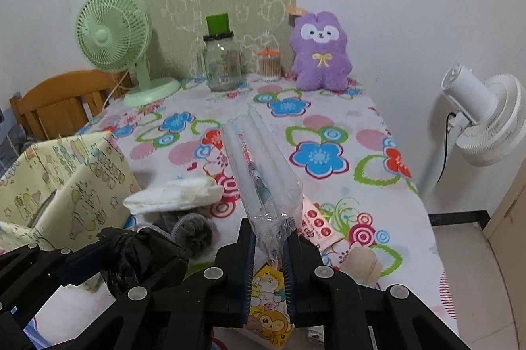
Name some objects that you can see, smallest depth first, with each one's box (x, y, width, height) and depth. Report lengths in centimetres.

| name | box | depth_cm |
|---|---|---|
| black plastic bag | [99, 228, 90, 69] | 11.4 |
| gray plush object | [154, 210, 60, 48] | 20.2 |
| pink blister pack | [298, 195, 45, 57] | 20.3 |
| purple plush toy | [290, 11, 62, 80] | 49.1 |
| glass jar | [203, 32, 38, 60] | 51.6 |

